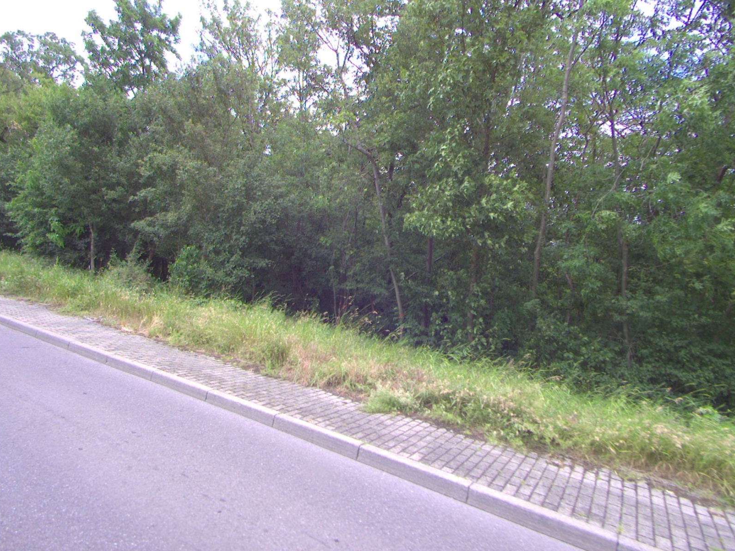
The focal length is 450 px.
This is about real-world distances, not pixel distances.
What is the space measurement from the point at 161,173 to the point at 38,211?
7603 mm

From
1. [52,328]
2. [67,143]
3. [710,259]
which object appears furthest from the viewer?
[67,143]

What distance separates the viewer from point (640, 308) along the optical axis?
8703 millimetres

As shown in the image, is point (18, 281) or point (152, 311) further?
point (18, 281)

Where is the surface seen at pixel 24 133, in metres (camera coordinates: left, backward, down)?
(18.46, -24.11, -7.32)

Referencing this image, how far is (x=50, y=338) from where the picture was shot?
22.2 feet

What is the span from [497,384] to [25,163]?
84.9 feet

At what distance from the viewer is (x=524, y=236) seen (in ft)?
30.3

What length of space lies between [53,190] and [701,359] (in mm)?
20293

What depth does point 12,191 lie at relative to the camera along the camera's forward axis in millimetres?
18902

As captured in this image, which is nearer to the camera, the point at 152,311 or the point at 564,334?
the point at 152,311

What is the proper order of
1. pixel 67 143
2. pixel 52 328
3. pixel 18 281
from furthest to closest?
pixel 67 143 > pixel 18 281 > pixel 52 328

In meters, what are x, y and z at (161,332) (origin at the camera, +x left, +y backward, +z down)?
(3.55, -7.71, 0.94)

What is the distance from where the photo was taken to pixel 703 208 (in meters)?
6.77

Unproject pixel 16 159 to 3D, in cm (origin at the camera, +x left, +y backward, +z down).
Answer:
(1747, -2224, -554)

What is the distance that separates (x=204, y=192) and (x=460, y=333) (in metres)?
8.73

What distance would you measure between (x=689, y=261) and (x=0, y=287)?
14548 mm

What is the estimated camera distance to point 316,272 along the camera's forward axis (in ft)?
57.4

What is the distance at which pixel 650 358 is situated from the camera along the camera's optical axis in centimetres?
948

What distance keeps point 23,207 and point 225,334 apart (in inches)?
729

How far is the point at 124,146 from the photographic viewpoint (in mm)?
18521

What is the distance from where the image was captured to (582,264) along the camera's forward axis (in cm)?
899

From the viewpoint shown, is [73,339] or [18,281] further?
[18,281]
